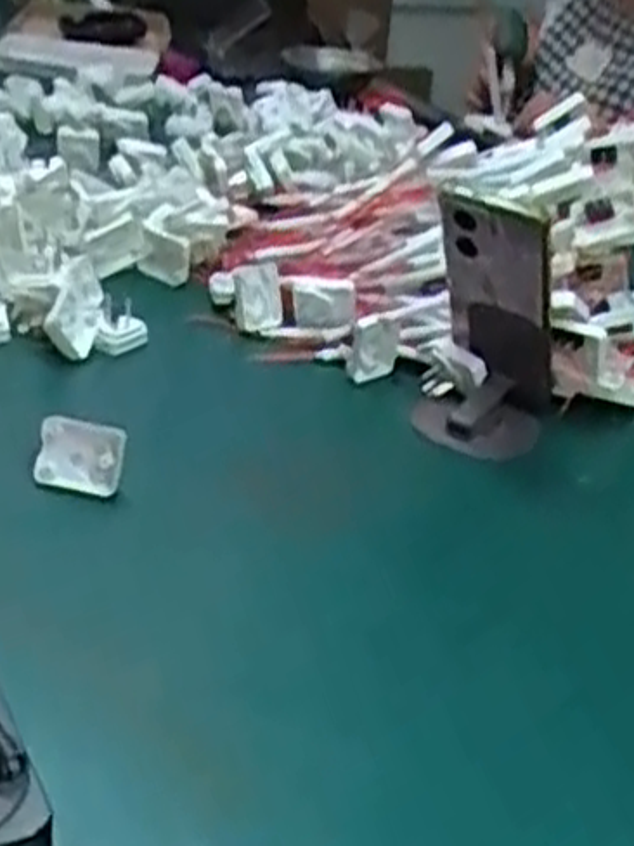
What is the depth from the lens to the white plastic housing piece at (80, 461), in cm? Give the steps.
Opposite edges: (38, 450), (123, 467)
Actual span parallel to the image plane ~ 5.1 cm
Span in the image = sqrt((123 - 38)**2 + (467 - 450)**2) = 87 px
Focal length ~ 1220 px
Distance from the camera = focal length * actual span / span in the image = 1220 * 5.1 / 87 = 71.5 cm
